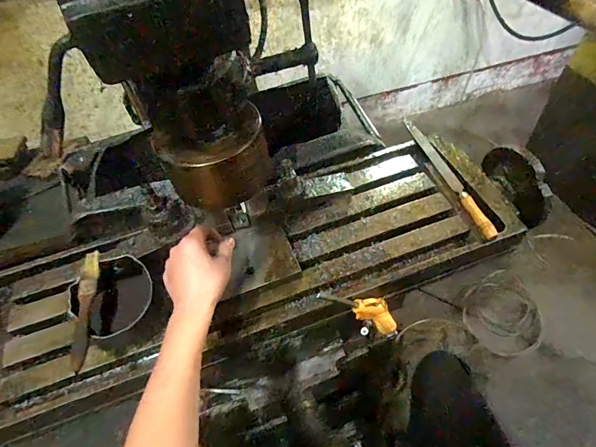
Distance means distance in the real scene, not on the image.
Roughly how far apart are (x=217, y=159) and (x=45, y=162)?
48.94 inches

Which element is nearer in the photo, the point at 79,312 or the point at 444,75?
the point at 79,312

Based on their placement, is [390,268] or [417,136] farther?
[417,136]

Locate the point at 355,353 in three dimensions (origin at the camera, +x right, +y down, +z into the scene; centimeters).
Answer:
(9.9, 22.3, 64.3)

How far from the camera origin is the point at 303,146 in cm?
64.8

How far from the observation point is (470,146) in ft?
7.049

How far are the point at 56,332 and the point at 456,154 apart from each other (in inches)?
27.11

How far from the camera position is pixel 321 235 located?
22.03 inches

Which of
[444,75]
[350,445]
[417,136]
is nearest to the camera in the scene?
[350,445]

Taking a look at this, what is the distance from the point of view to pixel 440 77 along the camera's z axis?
78.14 inches

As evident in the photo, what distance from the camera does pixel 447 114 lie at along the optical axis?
2.208 m

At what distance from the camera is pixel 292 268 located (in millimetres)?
518

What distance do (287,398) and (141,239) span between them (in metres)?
0.335

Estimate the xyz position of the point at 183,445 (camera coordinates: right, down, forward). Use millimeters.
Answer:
(-95, 187, 320)

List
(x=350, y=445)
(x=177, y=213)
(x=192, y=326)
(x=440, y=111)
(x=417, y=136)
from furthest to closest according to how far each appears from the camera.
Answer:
1. (x=440, y=111)
2. (x=417, y=136)
3. (x=350, y=445)
4. (x=177, y=213)
5. (x=192, y=326)

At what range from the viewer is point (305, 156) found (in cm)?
64.3

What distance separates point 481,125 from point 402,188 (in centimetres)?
182.0

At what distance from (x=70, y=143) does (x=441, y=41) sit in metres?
1.677

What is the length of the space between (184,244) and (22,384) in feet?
0.944

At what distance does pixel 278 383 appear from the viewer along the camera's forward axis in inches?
23.88

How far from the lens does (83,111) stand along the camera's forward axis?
5.449ft

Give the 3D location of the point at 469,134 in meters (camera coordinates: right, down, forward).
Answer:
(0.996, -0.515, 2.158)

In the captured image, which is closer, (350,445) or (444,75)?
(350,445)
